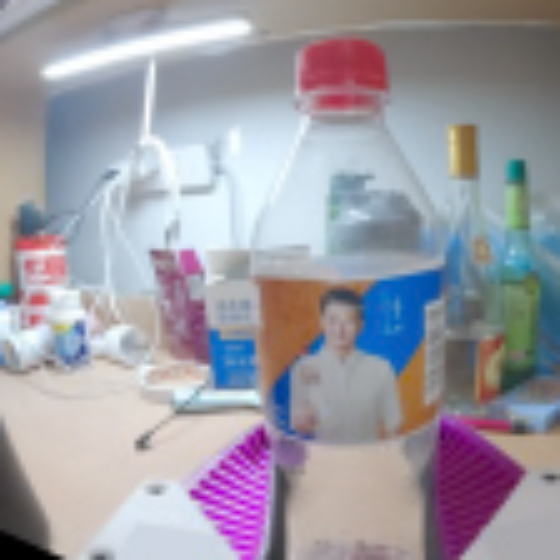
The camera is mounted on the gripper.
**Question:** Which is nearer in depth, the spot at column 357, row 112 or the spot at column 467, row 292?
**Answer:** The spot at column 357, row 112.

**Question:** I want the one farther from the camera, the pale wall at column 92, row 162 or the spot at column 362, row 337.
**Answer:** The pale wall at column 92, row 162.

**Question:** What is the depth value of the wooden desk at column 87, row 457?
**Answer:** About 13.7 in.

